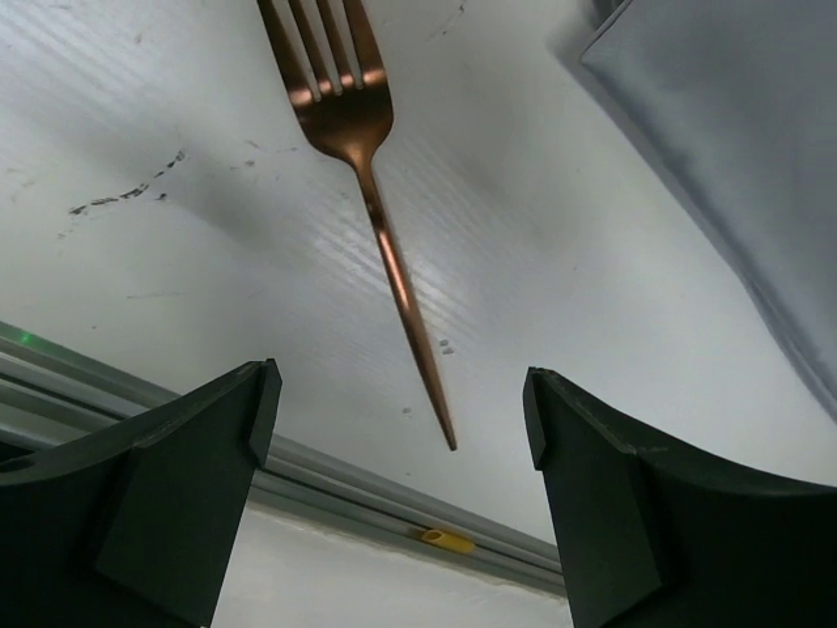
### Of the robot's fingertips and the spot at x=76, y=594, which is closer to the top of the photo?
The robot's fingertips.

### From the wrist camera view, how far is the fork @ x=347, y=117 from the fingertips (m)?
Approximately 0.074m.

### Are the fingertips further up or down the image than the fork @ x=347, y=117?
Down.

